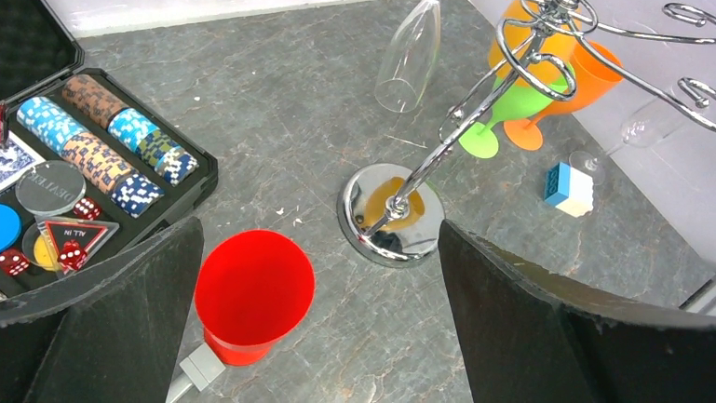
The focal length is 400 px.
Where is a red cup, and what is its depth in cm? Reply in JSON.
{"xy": [256, 279], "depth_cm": 33.0}
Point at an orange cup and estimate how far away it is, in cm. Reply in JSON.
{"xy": [596, 77], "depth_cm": 53.0}
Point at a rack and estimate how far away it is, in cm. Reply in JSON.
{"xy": [394, 235], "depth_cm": 49.7}
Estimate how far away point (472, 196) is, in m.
0.586
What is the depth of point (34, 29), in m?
0.449
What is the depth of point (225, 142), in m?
0.530
